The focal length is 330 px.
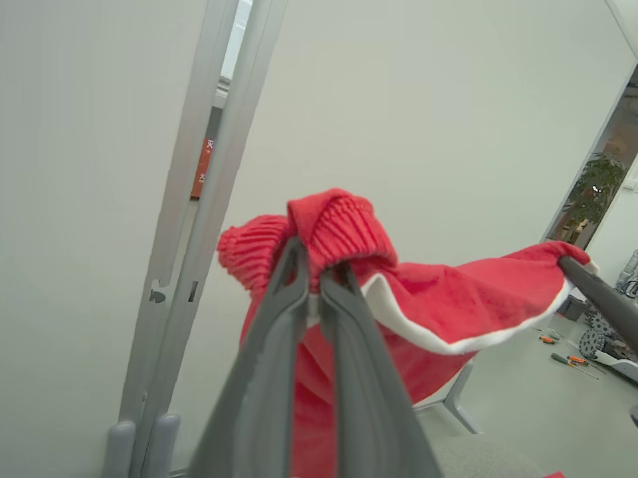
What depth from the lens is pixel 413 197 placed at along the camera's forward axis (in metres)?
0.613

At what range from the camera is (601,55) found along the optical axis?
0.721 meters

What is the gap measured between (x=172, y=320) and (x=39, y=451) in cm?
28.8

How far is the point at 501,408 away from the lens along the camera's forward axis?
1404mm

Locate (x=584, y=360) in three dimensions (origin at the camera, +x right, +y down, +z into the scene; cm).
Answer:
(176.6, 81.1, 217.8)

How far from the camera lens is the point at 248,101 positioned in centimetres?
39.0

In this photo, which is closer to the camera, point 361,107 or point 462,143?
point 361,107

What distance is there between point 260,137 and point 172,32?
0.150 metres

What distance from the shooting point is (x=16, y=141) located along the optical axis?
0.296m

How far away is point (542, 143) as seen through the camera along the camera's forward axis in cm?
75.6

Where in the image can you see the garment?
(449, 312)

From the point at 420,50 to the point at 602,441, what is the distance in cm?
184.5

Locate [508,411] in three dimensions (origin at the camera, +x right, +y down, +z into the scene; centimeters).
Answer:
(80.6, 73.6, 140.2)

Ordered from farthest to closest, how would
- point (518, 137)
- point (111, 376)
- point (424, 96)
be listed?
1. point (518, 137)
2. point (424, 96)
3. point (111, 376)

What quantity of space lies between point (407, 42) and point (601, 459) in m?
1.751

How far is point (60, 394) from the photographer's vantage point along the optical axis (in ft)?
1.439

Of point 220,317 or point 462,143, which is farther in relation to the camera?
point 462,143

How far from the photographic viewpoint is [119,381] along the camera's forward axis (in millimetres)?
477
